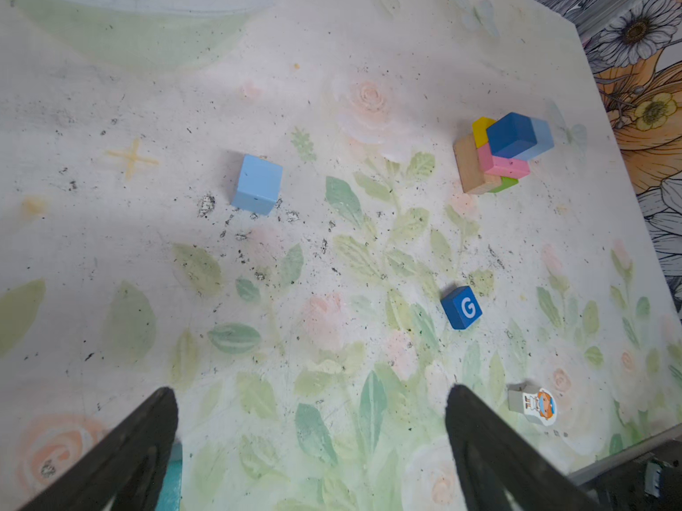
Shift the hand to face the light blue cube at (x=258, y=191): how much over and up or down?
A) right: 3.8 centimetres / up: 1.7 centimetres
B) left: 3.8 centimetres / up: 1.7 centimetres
B
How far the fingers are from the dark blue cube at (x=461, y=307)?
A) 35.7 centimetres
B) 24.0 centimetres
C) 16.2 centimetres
B
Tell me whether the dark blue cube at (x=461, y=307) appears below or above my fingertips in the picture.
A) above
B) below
A
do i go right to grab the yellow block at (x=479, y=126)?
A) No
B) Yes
B
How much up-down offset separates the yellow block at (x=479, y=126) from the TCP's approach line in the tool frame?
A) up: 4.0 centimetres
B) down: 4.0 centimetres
A
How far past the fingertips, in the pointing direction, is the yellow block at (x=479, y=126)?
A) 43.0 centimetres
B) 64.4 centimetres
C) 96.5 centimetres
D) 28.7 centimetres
D
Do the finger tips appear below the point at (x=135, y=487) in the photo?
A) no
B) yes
A
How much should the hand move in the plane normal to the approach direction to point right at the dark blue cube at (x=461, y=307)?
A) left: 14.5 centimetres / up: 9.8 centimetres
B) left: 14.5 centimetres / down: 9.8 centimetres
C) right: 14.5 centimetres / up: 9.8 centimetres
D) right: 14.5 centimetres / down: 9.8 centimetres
D
